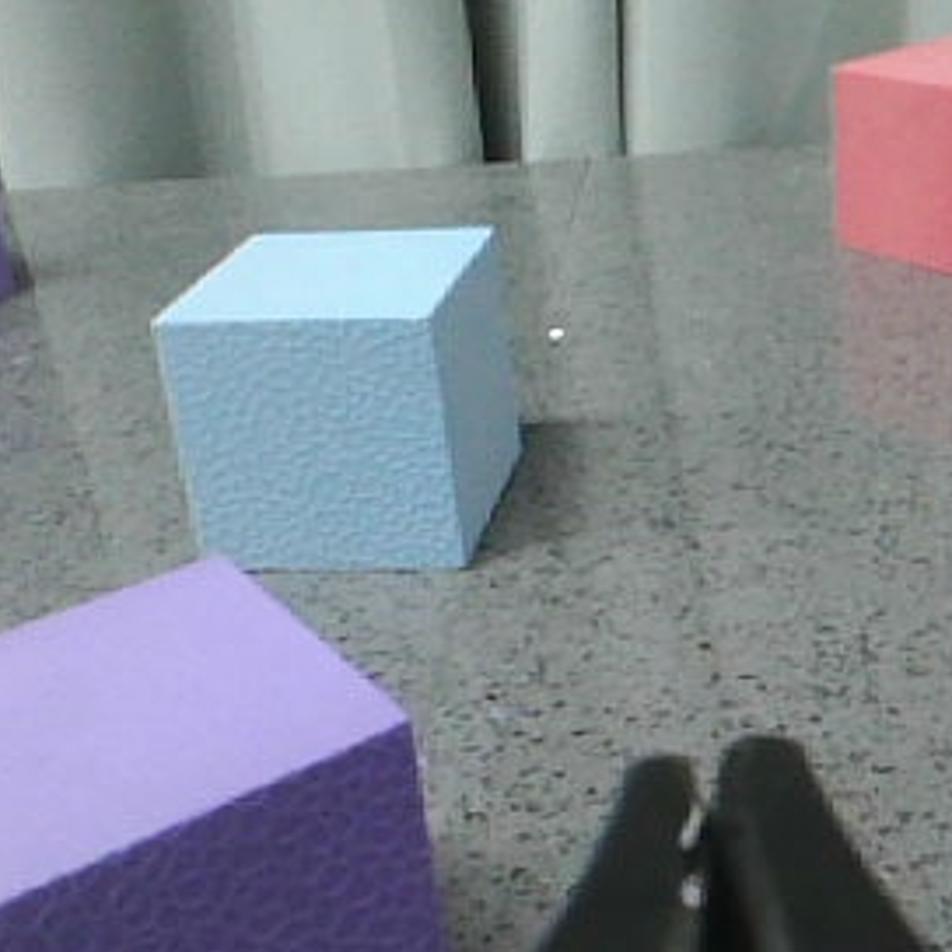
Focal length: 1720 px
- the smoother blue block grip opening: 8.2 cm
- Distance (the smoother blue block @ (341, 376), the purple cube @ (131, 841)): 17.6 cm
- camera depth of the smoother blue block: 36.3 cm
